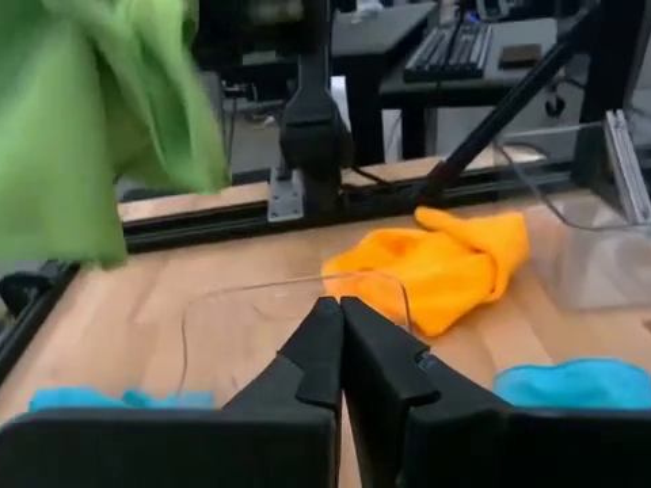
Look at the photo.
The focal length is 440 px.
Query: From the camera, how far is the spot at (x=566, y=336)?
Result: 16.2 inches
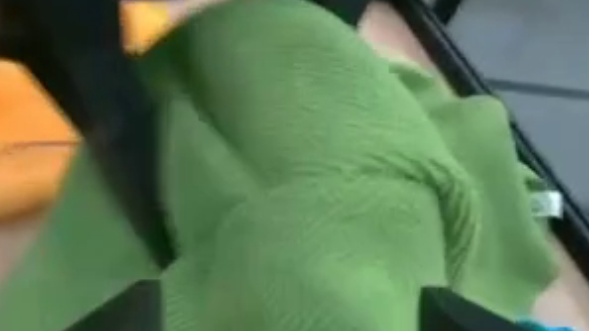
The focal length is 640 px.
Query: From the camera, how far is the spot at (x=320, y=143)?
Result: 5.3 inches
